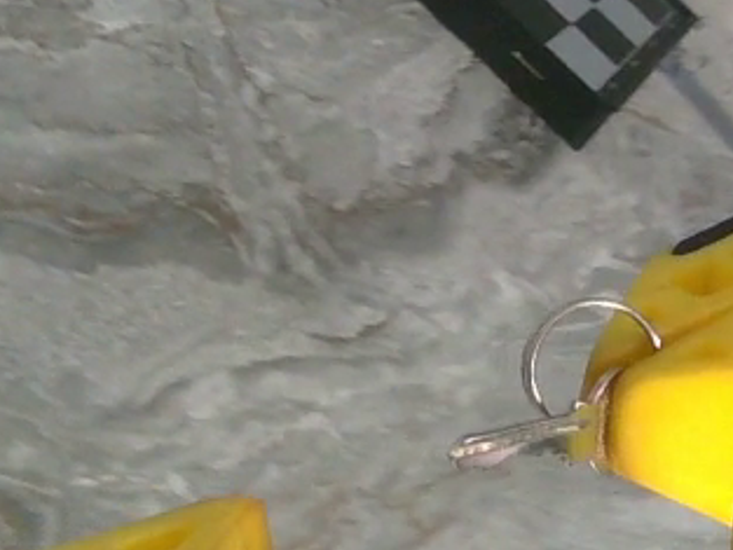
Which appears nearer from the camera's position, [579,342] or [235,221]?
[235,221]

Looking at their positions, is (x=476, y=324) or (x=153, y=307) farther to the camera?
(x=476, y=324)

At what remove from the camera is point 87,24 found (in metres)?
0.435

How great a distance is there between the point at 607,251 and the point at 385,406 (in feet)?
0.627

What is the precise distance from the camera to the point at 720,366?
12.3 centimetres

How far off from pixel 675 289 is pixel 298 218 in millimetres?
299

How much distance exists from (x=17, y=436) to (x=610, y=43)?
16.25 inches

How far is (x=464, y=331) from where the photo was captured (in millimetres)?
441

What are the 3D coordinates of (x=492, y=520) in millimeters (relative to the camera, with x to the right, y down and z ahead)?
(54, 103, 394)

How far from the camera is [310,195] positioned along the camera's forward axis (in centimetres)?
44.1

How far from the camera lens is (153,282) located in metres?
0.382

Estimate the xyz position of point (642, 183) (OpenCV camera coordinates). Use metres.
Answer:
(0.178, -0.059, 0.574)

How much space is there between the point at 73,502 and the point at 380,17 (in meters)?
0.329

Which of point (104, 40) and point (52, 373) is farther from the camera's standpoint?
point (104, 40)

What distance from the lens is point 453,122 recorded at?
1.701 ft

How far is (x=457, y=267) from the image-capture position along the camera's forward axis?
18.14 inches

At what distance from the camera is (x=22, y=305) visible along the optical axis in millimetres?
353
